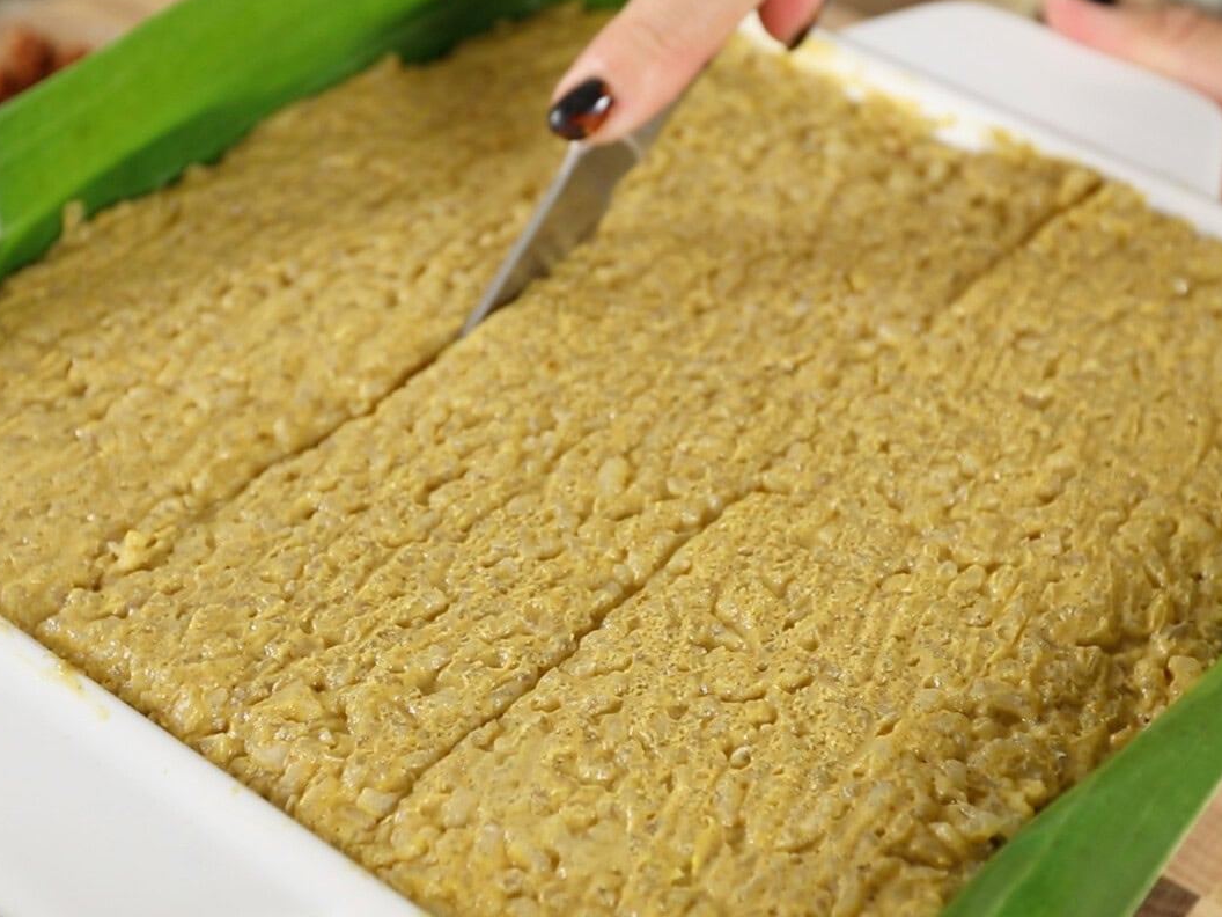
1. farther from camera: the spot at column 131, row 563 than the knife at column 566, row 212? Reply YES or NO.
NO
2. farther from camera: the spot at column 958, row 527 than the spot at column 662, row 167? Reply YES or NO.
NO
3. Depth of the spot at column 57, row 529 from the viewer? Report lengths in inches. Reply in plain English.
The distance between the camera and the spot at column 57, row 529 comes out to 17 in.
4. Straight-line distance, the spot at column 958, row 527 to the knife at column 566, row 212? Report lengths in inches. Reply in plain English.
The distance of the spot at column 958, row 527 from the knife at column 566, row 212 is about 4 in.
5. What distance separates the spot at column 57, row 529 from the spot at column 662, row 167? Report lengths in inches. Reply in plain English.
From the spot at column 57, row 529 to the spot at column 662, row 167 it is 6 in.
